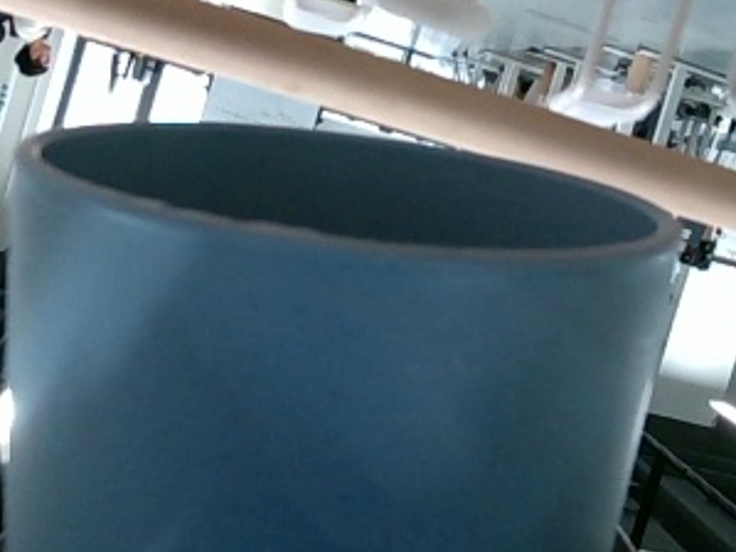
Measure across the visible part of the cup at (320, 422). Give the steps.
Physical span ≈ 6.2 cm
Endpoints: (13, 422), (638, 422)
Span in the image = 638 - 13 = 625 px
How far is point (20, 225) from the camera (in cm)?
9.2
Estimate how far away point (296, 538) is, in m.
0.081
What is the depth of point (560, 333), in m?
0.083
